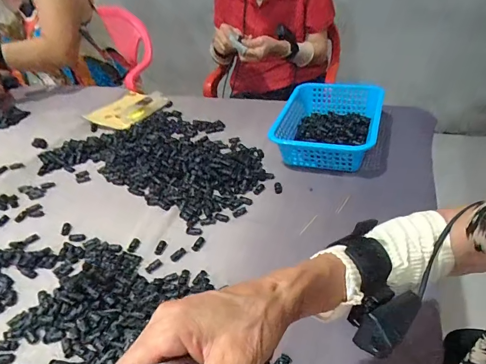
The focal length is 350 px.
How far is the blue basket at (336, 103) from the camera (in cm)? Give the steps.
Edge pixels: (268, 130), (379, 130)
Real size ≈ 25.9 cm
Apparent size = 379 - 268 = 111 px
Distance from the camera = focal length · real size / apparent size = 350 · 25.9 / 111 = 81.7 cm
